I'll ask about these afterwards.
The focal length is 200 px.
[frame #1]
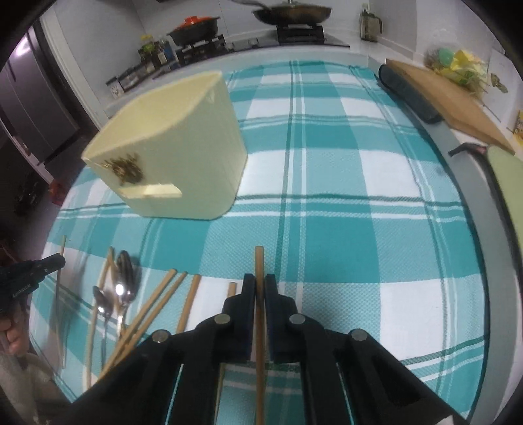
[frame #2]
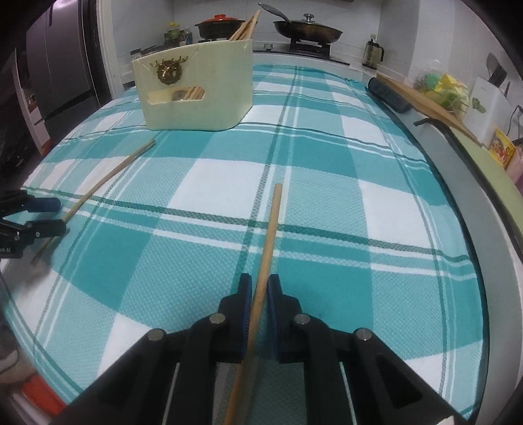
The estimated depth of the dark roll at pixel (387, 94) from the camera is 13 inches.
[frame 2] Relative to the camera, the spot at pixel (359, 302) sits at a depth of 5 inches.
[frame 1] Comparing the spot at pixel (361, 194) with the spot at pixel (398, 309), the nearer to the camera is the spot at pixel (398, 309).
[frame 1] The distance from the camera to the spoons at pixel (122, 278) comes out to 7 inches.
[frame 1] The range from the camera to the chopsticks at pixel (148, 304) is 7 inches.
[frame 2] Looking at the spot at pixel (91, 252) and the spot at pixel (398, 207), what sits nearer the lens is the spot at pixel (91, 252).
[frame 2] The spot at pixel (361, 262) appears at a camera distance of 5 inches.
